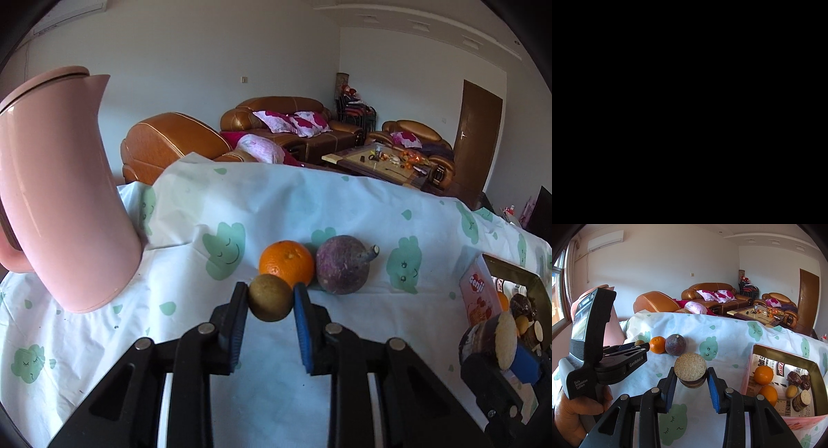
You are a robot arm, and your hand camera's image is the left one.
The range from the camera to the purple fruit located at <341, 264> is 15.5 centimetres.
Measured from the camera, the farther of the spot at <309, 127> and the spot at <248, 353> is the spot at <309, 127>.
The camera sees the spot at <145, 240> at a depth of 22.0 centimetres.
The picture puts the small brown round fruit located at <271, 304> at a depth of 10.6 centimetres.
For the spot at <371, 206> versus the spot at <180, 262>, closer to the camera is the spot at <180, 262>.
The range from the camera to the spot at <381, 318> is 15.5 centimetres.
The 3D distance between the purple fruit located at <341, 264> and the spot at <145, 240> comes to 21.3 centimetres.
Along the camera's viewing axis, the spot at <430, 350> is 12.2 centimetres out.
